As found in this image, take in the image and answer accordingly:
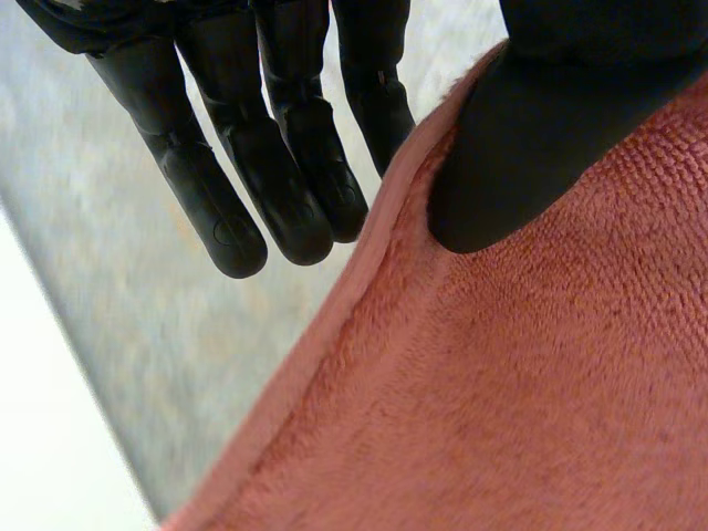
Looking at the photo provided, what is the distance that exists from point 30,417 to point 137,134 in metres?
0.443

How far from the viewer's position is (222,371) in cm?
64.1

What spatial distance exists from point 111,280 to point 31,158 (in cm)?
23.6

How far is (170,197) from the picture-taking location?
2.225 feet

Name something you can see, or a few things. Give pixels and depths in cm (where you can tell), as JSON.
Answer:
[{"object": "white table", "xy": [44, 441], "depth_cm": 58.4}, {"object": "orange towel", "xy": [499, 386]}]

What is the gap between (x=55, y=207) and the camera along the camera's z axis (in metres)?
0.662

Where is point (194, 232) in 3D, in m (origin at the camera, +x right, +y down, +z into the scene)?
(-0.250, -0.056, 0.672)

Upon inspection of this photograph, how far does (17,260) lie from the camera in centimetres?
63.3

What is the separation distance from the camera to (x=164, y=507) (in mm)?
605

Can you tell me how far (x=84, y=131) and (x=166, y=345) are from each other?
14.56 inches

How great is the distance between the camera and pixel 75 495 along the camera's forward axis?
1.865ft

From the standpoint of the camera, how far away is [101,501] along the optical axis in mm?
570

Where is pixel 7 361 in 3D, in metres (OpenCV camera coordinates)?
(-0.489, 0.129, 0.605)

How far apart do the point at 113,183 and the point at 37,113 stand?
0.563ft

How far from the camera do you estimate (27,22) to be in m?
0.711
